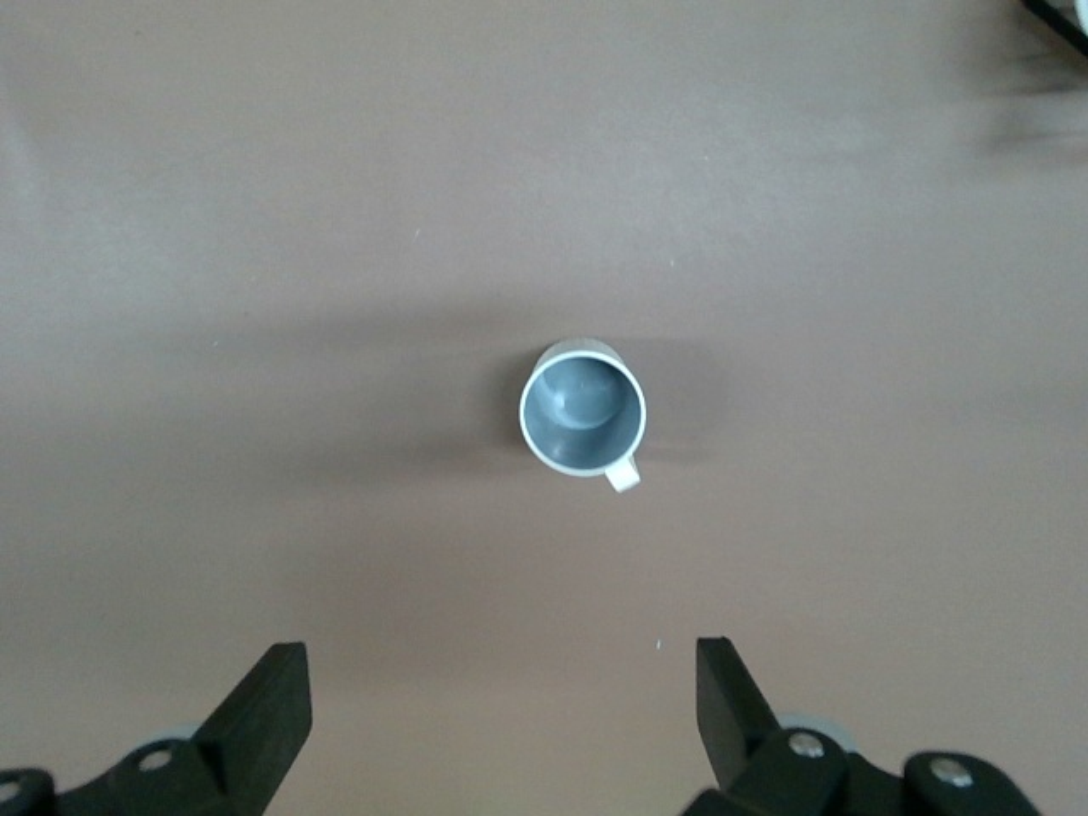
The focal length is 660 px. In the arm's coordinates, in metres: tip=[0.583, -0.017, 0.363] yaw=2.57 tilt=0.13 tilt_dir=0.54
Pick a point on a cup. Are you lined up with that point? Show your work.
Cup: at (583, 403)
Where the gripper would land: (555, 383)
Error right in the picture ≈ 0.022 m
Error up in the picture ≈ -0.016 m
Picture right, in the arm's axes = (cos(yaw), sin(yaw)) = (cos(2.57), sin(2.57)) = (-0.841, 0.541)
Picture up, in the arm's axes = (-sin(yaw), cos(yaw)) = (-0.541, -0.841)
Move = error right × picture right + error up × picture up = 0.022 × (-0.841, 0.541) + (-0.016) × (-0.541, -0.841) = (-0.010, 0.025) m
Target = tip + move = (0.583, -0.017) + (-0.010, 0.025) = (0.573, 0.008) m
Distance to move = √((-0.010)² + 0.025²) = 0.027 m
Lined up (within 0.02 m)? 0.027 ≥ 0.02, so no
